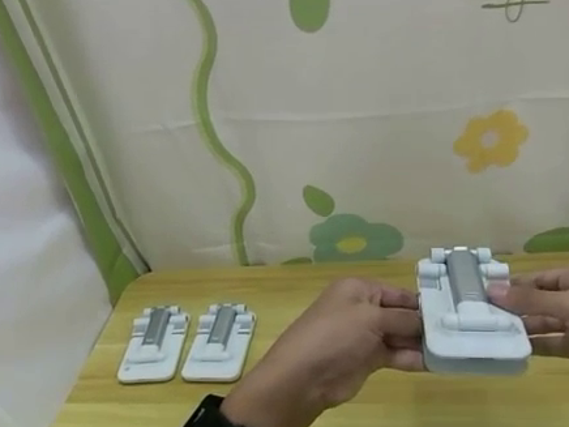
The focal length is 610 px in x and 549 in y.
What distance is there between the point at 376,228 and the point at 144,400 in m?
0.346

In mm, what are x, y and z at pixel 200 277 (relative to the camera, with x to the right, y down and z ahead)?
(-112, 96, 813)

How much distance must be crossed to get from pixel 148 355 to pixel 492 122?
1.541 ft

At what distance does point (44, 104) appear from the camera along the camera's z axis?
65.7 centimetres

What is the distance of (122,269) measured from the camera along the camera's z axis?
82.0 centimetres

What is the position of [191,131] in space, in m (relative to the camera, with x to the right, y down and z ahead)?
(-0.106, -0.104, 0.693)

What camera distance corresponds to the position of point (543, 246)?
0.738 m

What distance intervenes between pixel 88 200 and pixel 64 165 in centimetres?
7.1

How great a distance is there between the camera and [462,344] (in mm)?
387

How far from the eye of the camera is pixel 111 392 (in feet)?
2.180

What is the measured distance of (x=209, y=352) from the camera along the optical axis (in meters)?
0.672

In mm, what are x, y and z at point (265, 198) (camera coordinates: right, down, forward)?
(-24, -20, 742)

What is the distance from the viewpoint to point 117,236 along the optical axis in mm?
817

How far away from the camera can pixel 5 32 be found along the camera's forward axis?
593 millimetres

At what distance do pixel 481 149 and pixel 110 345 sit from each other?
1.621 ft

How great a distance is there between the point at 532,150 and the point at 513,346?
0.337 m

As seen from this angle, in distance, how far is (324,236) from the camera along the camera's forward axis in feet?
2.526
